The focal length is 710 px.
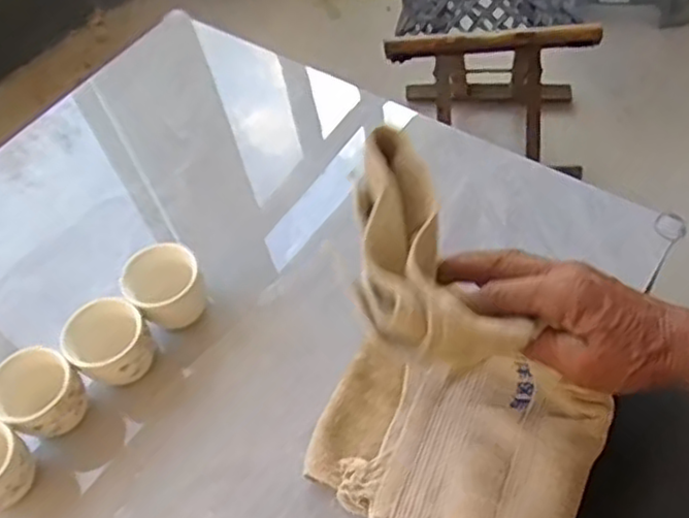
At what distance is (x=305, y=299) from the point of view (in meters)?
0.59

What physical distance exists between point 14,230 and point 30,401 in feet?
0.72

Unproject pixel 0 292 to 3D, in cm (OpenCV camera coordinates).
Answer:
(-29.7, 3.1, 66.0)

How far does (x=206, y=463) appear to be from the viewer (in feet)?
1.72

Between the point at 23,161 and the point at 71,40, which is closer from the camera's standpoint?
the point at 23,161

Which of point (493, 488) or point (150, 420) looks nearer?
point (493, 488)

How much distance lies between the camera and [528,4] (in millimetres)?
1103

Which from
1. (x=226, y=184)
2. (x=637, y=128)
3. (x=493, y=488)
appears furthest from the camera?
(x=637, y=128)

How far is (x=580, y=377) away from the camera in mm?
389

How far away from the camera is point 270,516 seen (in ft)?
1.60

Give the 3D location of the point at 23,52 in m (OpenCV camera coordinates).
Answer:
(-0.683, -0.440, 1.657)

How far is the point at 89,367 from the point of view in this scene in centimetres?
53.1

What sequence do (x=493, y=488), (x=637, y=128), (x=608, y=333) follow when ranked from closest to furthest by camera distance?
(x=608, y=333) → (x=493, y=488) → (x=637, y=128)

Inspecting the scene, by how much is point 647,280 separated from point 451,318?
0.29 meters

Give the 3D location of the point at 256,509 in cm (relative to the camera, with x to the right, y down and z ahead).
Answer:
(-6.0, 17.3, 49.4)

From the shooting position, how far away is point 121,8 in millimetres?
1731

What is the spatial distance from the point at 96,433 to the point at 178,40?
17.98 inches

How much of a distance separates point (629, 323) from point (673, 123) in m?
1.25

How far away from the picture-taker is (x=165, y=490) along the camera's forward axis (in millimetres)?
513

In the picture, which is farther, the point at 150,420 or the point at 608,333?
the point at 150,420

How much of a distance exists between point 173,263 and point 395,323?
26.4 centimetres

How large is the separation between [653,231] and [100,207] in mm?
495

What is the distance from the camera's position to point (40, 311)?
0.64m
